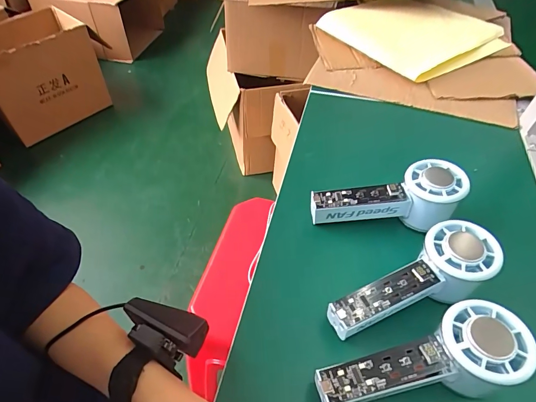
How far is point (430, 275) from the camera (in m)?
0.284
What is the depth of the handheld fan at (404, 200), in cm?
37.7
